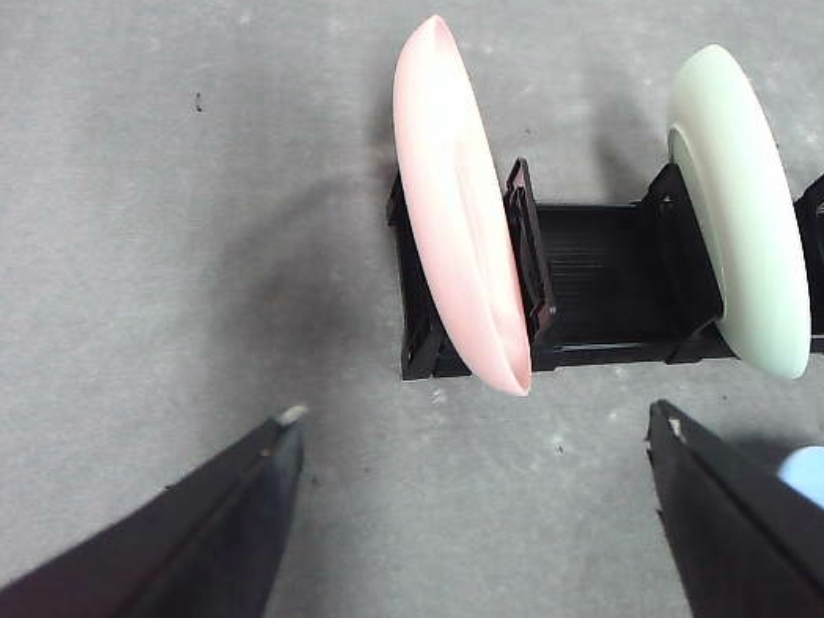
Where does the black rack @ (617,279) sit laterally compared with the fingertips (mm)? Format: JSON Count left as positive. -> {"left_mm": -95}
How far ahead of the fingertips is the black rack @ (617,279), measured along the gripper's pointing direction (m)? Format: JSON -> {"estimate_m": 0.351}
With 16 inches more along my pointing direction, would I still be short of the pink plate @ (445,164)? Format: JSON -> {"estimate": false}
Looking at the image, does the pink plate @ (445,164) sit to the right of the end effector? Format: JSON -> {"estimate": false}
